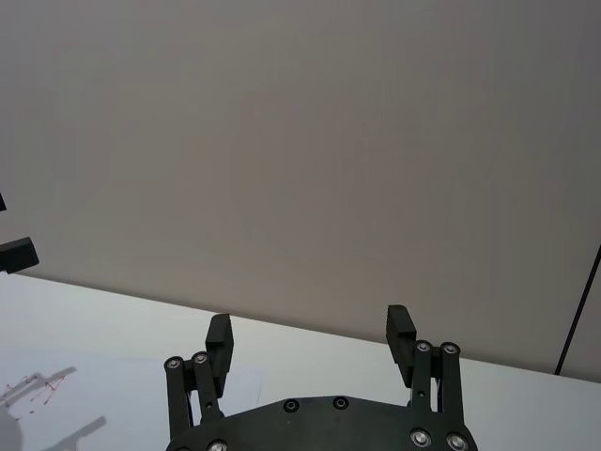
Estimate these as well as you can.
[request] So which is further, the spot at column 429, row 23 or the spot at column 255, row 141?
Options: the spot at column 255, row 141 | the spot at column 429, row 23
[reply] the spot at column 255, row 141
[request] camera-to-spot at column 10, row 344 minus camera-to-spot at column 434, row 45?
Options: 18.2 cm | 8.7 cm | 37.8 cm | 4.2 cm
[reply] 8.7 cm
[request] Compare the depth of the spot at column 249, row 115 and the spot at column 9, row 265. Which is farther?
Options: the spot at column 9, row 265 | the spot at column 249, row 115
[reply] the spot at column 249, row 115
